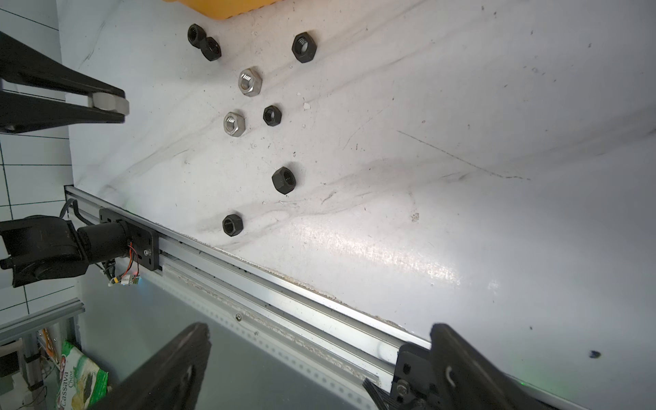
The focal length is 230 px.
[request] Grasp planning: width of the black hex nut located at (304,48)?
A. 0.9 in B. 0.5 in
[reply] A. 0.9 in
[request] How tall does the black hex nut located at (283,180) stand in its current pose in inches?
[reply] 0.9 in
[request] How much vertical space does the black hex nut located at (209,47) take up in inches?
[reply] 0.7 in
